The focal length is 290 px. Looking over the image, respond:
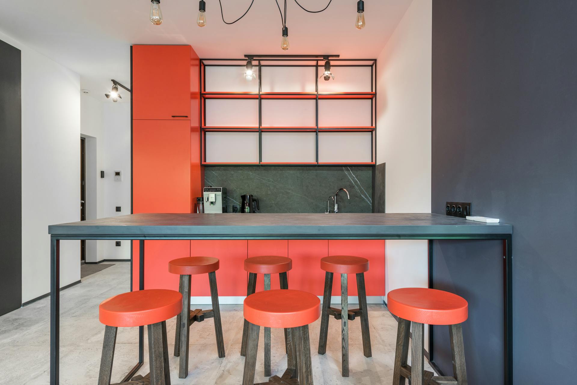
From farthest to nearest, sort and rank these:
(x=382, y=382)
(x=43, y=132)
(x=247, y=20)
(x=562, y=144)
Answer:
(x=43, y=132), (x=247, y=20), (x=382, y=382), (x=562, y=144)

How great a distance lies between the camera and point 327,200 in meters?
3.77

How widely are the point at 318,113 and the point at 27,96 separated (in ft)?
11.1

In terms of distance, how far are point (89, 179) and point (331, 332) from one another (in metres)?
4.88

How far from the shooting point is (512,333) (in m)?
1.31

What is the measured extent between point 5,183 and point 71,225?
259 centimetres

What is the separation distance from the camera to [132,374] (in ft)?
5.69

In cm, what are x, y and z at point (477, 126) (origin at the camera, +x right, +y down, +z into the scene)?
(102, -35, 157)

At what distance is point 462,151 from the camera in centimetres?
172

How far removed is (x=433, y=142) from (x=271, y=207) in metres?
2.19

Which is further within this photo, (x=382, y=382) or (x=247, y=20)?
(x=247, y=20)

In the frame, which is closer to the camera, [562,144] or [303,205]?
[562,144]

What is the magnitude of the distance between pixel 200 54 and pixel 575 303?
3.87m

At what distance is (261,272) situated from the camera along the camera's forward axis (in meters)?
2.04

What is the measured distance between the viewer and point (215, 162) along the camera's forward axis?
3600 millimetres

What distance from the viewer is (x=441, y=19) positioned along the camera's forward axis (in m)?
1.98

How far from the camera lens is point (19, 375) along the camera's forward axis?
1952 millimetres

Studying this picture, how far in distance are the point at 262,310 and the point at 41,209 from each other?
12.1ft

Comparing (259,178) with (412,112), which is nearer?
(412,112)

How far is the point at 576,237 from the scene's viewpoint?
1.02 metres

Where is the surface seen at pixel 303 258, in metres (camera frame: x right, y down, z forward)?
(0.17, 0.73, 3.19)

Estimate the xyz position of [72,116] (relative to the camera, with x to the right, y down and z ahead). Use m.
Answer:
(-2.94, -1.04, 3.96)

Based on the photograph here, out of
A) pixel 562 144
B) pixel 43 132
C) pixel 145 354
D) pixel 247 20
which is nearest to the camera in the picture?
pixel 562 144
